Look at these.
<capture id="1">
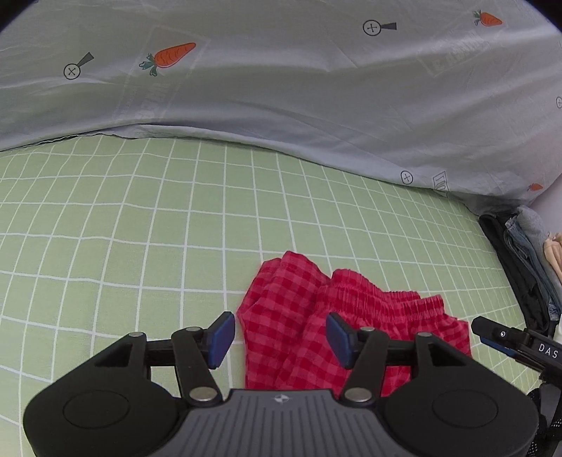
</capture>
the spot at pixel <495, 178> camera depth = 44 centimeters
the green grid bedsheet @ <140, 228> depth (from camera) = 24 centimeters
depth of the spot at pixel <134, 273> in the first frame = 21 centimeters
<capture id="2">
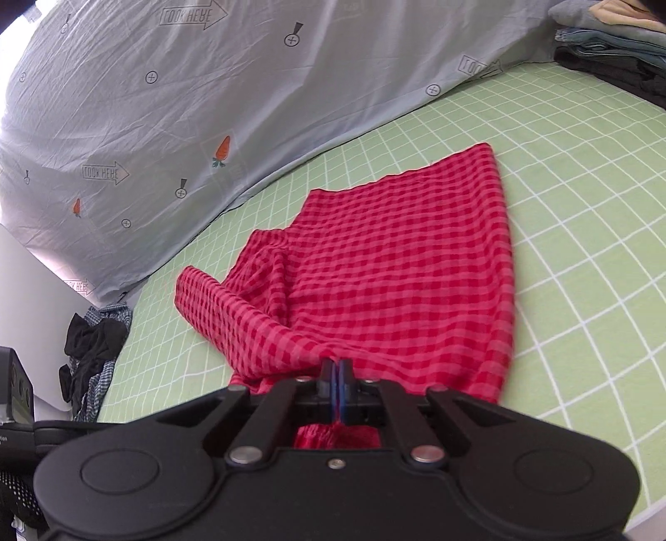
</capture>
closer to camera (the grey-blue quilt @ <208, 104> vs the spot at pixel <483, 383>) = the spot at pixel <483, 383>
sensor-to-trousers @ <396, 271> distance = 29 centimeters
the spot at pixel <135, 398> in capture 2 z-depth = 42 centimeters
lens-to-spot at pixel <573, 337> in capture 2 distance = 17 centimeters
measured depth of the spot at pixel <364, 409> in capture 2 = 9 centimeters
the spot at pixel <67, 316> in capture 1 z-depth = 17 centimeters
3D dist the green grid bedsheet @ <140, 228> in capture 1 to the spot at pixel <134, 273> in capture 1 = 5 centimeters
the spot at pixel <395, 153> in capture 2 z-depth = 45 centimeters
